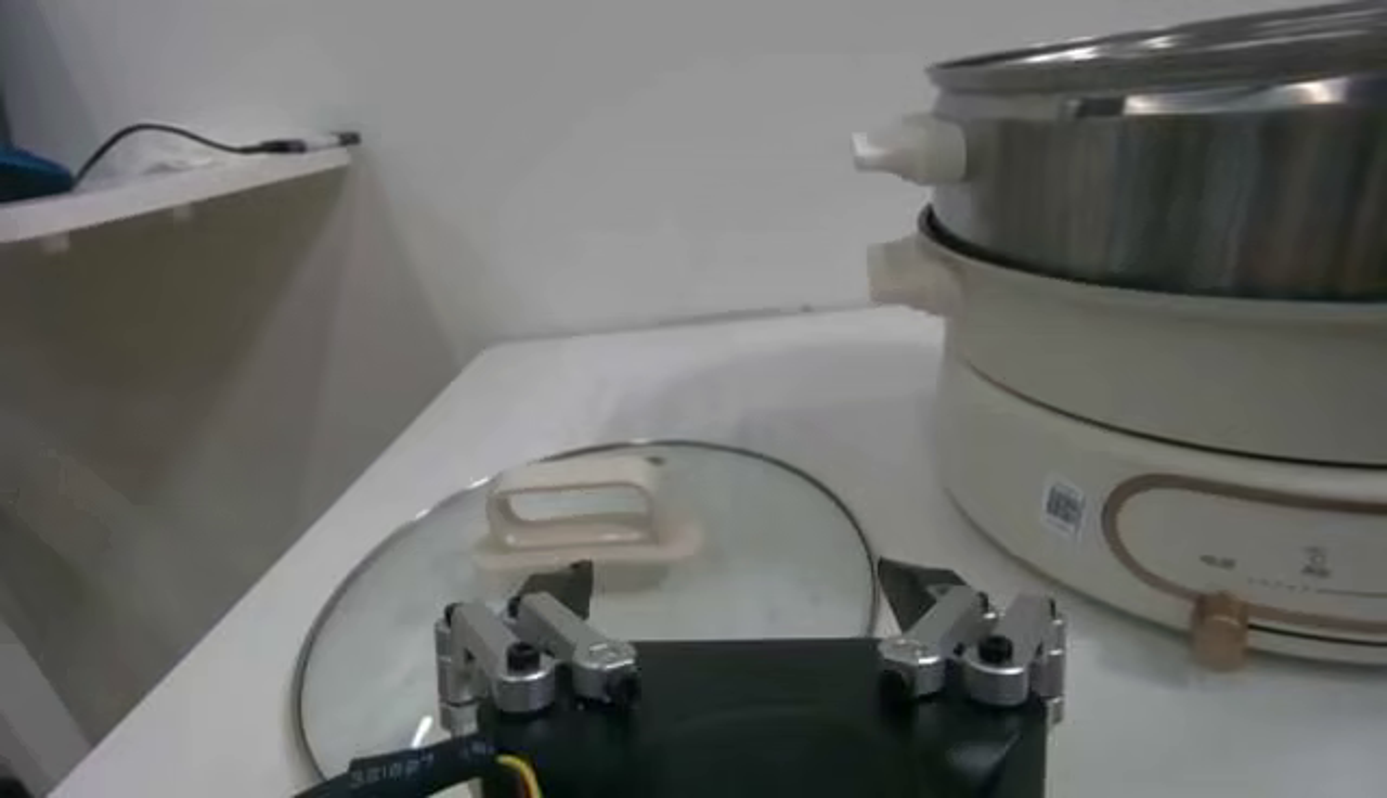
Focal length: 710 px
**Check the length of the white handle at (917, 148). Tell me briefly.**
Roughly 1.8 inches at its longest.

**Between the white handle at (917, 148) and the lid at (772, 580), which is nearer the lens? Answer in a sentence.**
It looks like the white handle is nearer.

